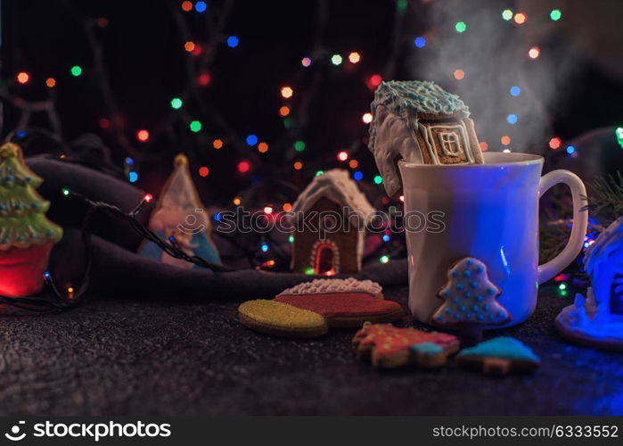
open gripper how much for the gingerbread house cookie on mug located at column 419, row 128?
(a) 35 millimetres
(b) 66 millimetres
b
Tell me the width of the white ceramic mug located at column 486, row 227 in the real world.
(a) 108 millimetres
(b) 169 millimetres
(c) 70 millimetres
a
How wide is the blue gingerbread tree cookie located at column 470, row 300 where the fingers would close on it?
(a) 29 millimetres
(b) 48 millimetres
b
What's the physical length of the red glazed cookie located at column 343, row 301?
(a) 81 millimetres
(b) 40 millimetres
a
